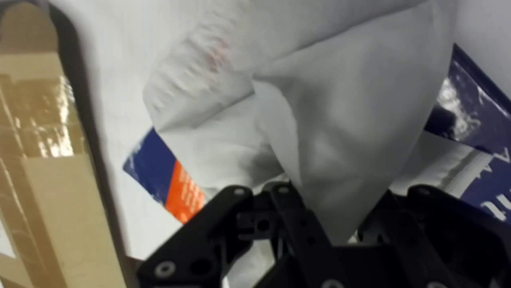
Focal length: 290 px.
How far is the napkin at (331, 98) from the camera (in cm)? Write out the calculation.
Real span ≈ 13.2 cm
Opposite edges: (174, 42), (421, 131)
Span in the image = √((421 - 174)² + (131 - 42)²) = 263 px
Distance = focal length × real span / span in the image = 290 × 13.2 / 263 = 14.6 cm
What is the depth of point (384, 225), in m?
0.095
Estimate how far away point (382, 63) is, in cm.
13.0
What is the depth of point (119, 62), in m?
0.172
